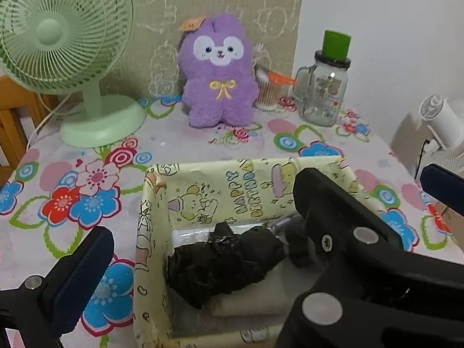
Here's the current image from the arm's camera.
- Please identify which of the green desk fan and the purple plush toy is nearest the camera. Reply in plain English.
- The green desk fan is closest.
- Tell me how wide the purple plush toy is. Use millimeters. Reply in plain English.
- It's about 120 mm across.
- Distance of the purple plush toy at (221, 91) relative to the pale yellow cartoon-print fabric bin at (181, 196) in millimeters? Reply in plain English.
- Estimated: 242 mm.
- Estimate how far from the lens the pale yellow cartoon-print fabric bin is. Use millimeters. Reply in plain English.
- Estimated at 237 mm.
